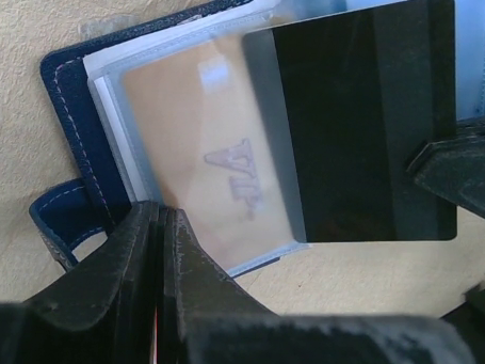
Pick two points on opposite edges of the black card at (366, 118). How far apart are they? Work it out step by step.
Physical span ≈ 5.4 cm
Opposite edges: (264, 121), (454, 117)
Span in the image = sqrt((454 - 264)^2 + (121 - 117)^2) = 190 px
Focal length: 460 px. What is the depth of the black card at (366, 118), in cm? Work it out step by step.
Depth = focal length * physical span / span in the image = 460 * 5.4 / 190 = 13.1 cm
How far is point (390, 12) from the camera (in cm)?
12.3
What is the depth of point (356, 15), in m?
0.125
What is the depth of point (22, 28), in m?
0.121
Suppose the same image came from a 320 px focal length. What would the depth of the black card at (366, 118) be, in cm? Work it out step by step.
Depth = focal length * physical span / span in the image = 320 * 5.4 / 190 = 9.1 cm
